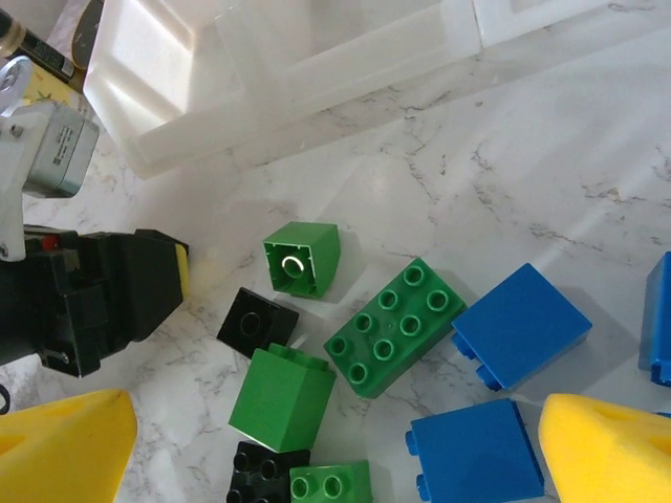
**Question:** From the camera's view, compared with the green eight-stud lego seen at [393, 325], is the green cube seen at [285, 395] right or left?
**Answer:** left

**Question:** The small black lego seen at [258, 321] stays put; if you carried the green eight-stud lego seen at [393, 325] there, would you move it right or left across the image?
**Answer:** left

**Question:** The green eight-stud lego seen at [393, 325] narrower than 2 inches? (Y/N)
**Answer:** Y

